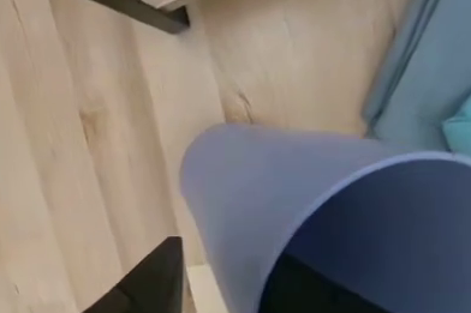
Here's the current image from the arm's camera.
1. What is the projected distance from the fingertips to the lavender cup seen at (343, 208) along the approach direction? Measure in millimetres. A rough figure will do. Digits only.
42
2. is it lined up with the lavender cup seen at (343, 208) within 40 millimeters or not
No
